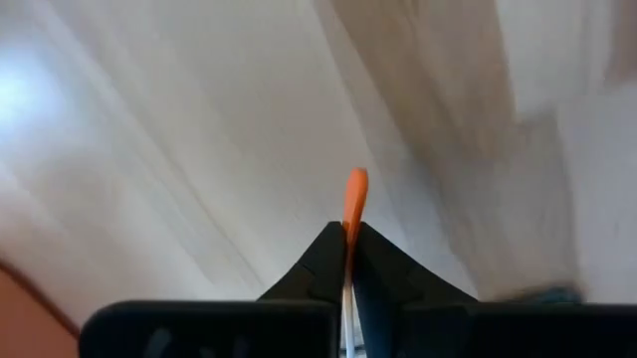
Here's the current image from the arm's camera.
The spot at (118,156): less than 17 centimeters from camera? yes
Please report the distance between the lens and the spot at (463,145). 10.2 centimeters
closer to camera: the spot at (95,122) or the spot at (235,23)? the spot at (235,23)
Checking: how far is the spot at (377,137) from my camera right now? 10.4 centimeters
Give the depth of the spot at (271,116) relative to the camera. 10.5 centimeters
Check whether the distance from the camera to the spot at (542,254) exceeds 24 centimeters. no
